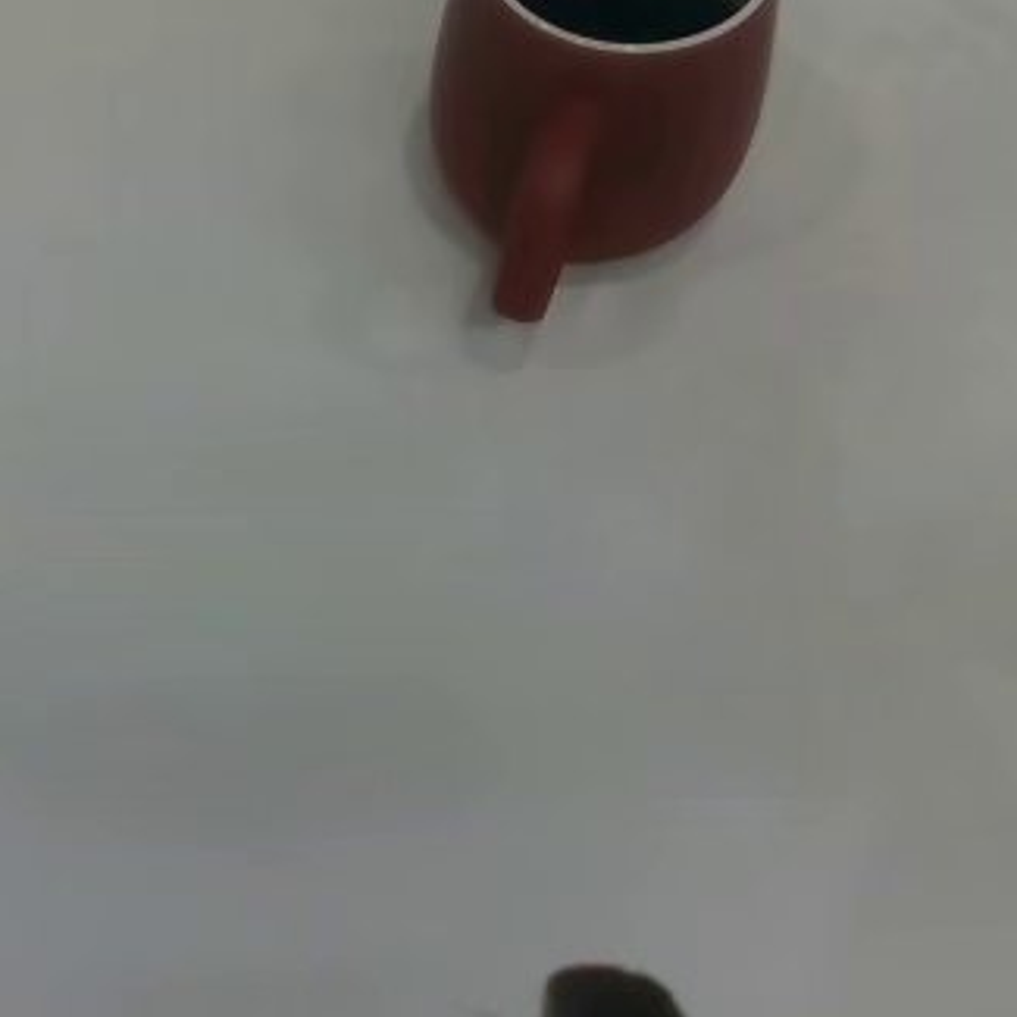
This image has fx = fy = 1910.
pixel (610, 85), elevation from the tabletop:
7.7 cm.
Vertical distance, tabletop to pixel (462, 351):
0.0 cm.
